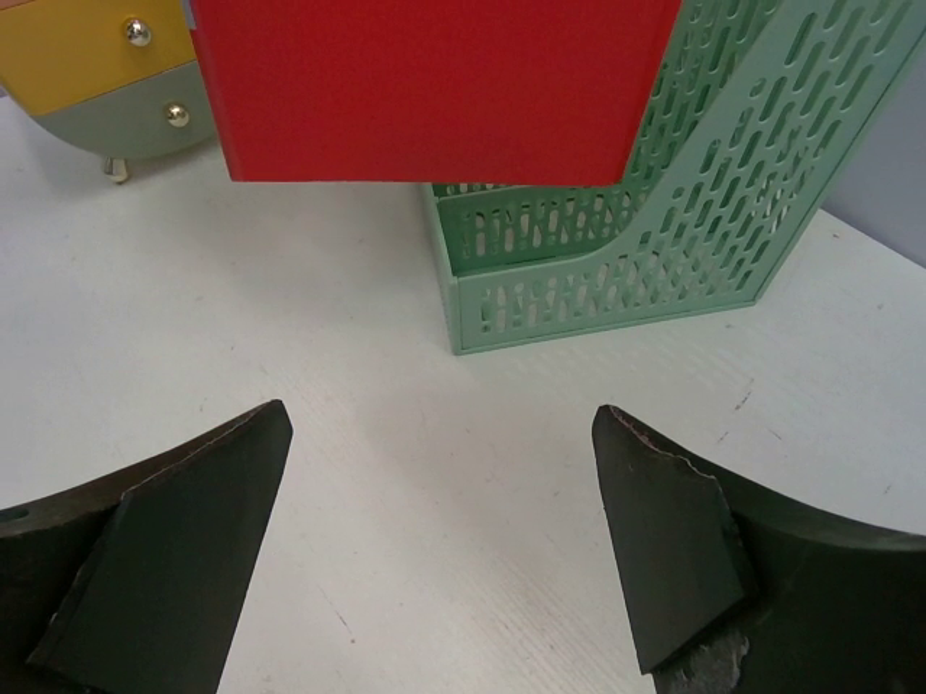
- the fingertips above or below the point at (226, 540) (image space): above
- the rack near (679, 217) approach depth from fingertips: 8.6 inches
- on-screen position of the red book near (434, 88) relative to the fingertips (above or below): above
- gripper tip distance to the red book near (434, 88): 8.1 inches
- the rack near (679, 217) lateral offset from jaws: 5.7 inches right
